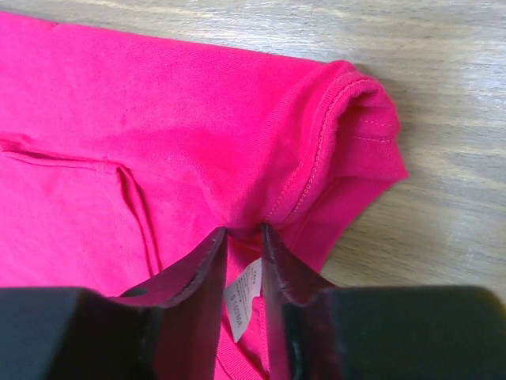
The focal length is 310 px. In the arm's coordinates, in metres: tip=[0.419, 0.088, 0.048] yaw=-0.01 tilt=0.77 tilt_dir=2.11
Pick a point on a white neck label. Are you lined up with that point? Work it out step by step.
White neck label: at (243, 297)
Where the gripper would land if lowered straight down: (243, 232)
Offset right in the picture ≈ 0.004 m
Offset up in the picture ≈ -0.029 m
Picture right, in the arm's axes = (cos(yaw), sin(yaw)) = (cos(-0.01), sin(-0.01)) = (1.000, -0.010)
Picture up, in the arm's axes = (-sin(yaw), cos(yaw)) = (0.010, 1.000)
Move = offset right × picture right + offset up × picture up = 0.004 × (1.000, -0.010) + (-0.029) × (0.010, 1.000) = (0.004, -0.029) m
New position = tip + move = (0.419, 0.088) + (0.004, -0.029) = (0.423, 0.059) m
Length of the move = √(0.004² + (-0.029)²) = 0.029 m
Lined up (within 0.02 m)? 0.029 ≥ 0.02, so no
